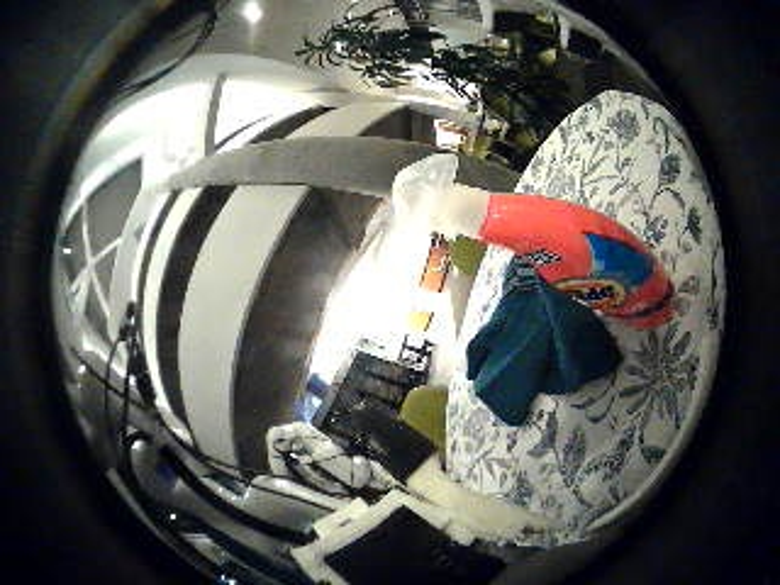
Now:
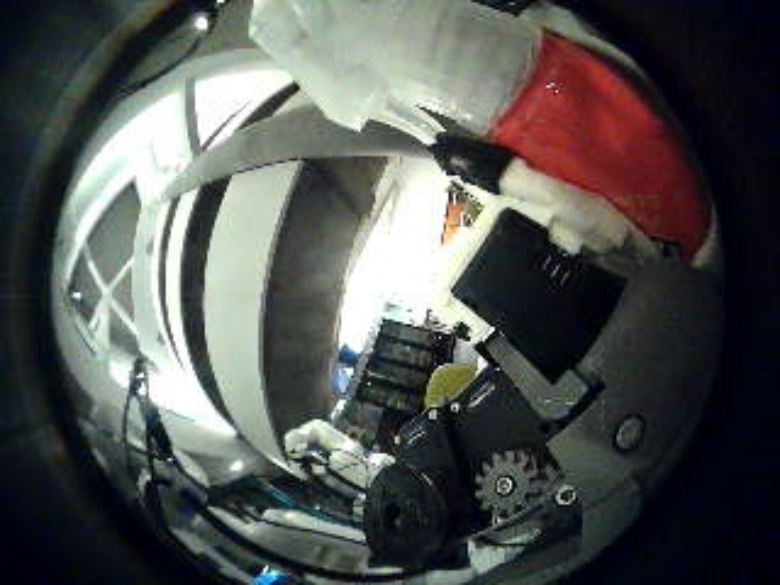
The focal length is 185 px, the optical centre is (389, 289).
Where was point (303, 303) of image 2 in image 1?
[283, 321]
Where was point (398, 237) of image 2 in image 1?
[381, 273]
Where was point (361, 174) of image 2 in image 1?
[357, 209]
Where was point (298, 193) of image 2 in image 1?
[299, 214]
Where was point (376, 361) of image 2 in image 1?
[347, 391]
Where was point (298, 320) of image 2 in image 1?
[276, 337]
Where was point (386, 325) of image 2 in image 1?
[359, 357]
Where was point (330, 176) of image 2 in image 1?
[329, 205]
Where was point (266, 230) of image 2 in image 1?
[264, 243]
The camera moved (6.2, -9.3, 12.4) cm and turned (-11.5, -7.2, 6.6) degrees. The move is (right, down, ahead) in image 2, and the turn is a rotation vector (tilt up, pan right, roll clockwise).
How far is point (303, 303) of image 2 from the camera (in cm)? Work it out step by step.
Match in image 1: (283, 321)
Lens distortion: too large to triangulate
Depth ≈ 224.4 cm
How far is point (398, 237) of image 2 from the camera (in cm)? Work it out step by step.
Match in image 1: (381, 273)
Lens distortion: small
Without the rotation = (381, 273) rotated by (11.5, 7.2, -6.6) degrees = (400, 234)
Shift in y = 234 - 237 = -3 px, too small to triangulate
Depth ≈ 506.3 cm
